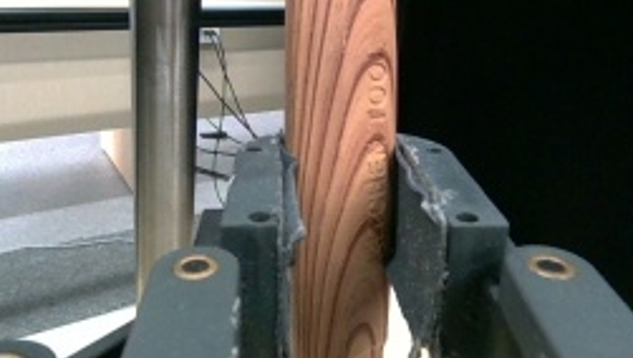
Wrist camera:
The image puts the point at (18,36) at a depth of 147 cm.
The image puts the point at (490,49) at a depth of 121 cm.
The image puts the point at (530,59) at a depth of 114 cm.
